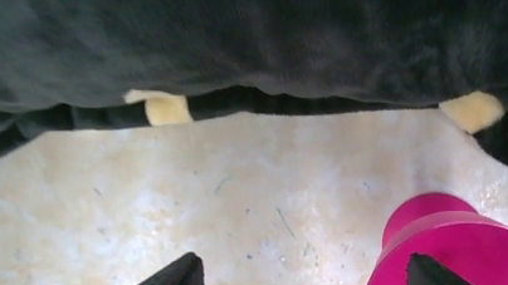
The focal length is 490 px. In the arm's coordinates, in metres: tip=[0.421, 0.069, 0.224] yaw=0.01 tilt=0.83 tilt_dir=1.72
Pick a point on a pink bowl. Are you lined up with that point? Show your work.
Pink bowl: at (436, 225)
Spot straight below the gripper: (356, 208)
Offset right in the picture ~ 0.042 m
Offset up in the picture ~ 0.007 m (as if seen from straight overhead; perspective puts the point's pixel below the landing spot)
Picture right, in the arm's axes = (cos(yaw), sin(yaw)) = (cos(0.01), sin(0.01)) = (1.000, 0.010)
Picture up, in the arm's axes = (-sin(yaw), cos(yaw)) = (-0.010, 1.000)
Move = offset right * picture right + offset up * picture up = 0.042 * (1.000, 0.010) + 0.007 * (-0.010, 1.000) = (0.042, 0.007) m
Goal = tip + move = (0.421, 0.069) + (0.042, 0.007) = (0.463, 0.076) m
Distance to move = sqrt(0.042**2 + 0.007**2) = 0.043 m
Lined up (within 0.02 m)? 0.043 >= 0.02, so no
